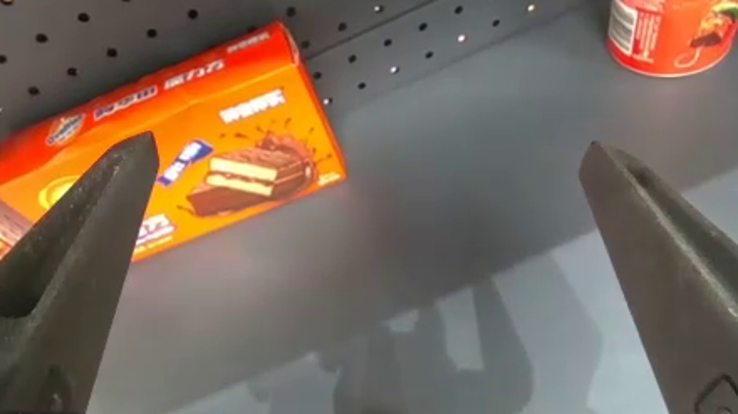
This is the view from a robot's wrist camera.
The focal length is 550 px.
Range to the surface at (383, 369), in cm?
Roughly 27.4 cm.

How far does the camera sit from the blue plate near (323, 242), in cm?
This photo doesn't show any blue plate.

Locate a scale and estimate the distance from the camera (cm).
This photo doesn't show any scale.

